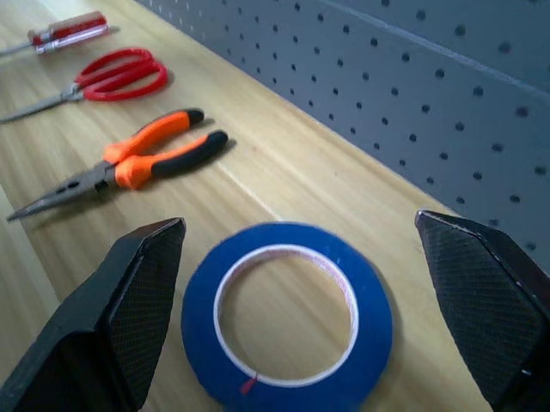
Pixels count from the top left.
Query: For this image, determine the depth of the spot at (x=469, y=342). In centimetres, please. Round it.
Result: Maybe 8 centimetres.
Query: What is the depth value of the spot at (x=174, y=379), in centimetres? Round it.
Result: Around 18 centimetres.
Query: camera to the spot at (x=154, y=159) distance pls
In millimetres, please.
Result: Depth: 255 millimetres.
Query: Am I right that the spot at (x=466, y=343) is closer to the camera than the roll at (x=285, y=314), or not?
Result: yes
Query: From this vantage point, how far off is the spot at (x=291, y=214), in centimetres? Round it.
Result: The depth is 25 centimetres.
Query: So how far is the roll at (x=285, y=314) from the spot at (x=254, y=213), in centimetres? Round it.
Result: The distance is about 8 centimetres.
